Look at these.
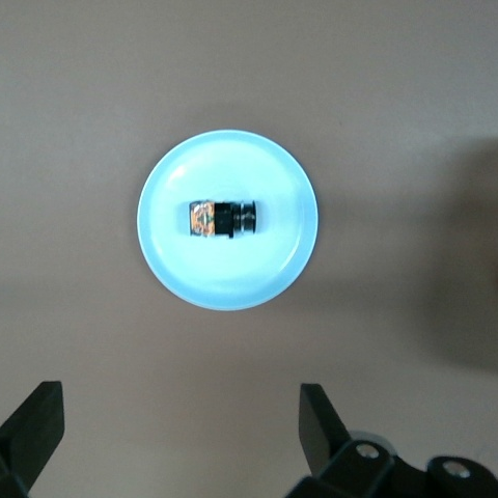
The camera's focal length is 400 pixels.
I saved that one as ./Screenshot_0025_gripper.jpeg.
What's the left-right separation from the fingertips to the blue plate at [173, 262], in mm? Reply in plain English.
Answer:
The lateral shift required before the jaws line up with the blue plate at [173, 262] is 26 millimeters to the left.
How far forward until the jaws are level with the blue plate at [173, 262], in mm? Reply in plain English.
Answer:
The forward distance from the fingertips along the tool axis to the blue plate at [173, 262] is 278 millimeters.
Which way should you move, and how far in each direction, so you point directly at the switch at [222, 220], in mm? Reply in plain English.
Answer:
Relative to where the gripper currently aims, the switch at [222, 220] lies 26 millimeters to the right and 74 millimeters up.
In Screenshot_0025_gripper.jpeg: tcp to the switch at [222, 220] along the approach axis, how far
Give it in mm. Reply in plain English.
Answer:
The fingertips would draw even with the switch at [222, 220] after a forward move of 247 millimeters.
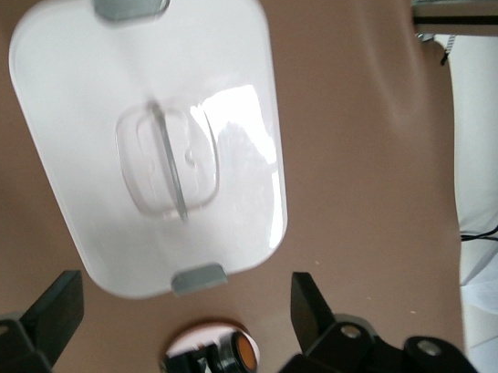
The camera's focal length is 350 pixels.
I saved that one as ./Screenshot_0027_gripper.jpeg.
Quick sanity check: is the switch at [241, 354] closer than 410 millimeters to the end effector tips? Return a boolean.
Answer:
True
